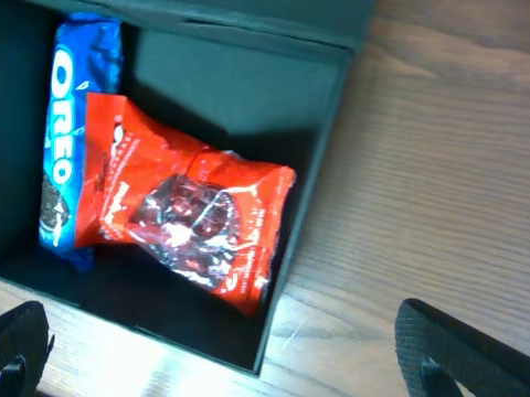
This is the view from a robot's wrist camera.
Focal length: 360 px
> Operator question: how far should I jog the arm left/right and up/down to center on the blue Oreo pack in metres?
0.085m left, then 0.049m up
> Could you estimate how far the blue Oreo pack is from the camera in metres?
Approximately 0.228m
